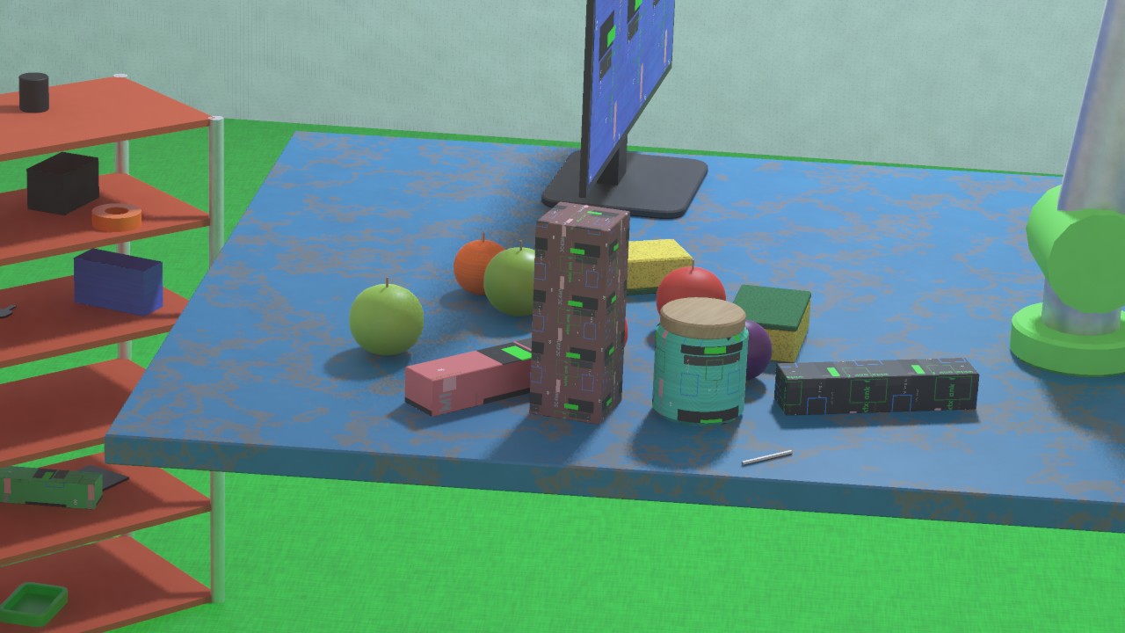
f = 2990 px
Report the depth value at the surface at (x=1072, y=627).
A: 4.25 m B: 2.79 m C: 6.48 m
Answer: A
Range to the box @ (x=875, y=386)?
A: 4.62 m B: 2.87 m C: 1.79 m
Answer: B
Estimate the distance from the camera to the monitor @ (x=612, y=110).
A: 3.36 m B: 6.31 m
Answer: A
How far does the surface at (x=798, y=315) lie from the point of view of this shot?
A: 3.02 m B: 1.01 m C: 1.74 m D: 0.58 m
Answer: A
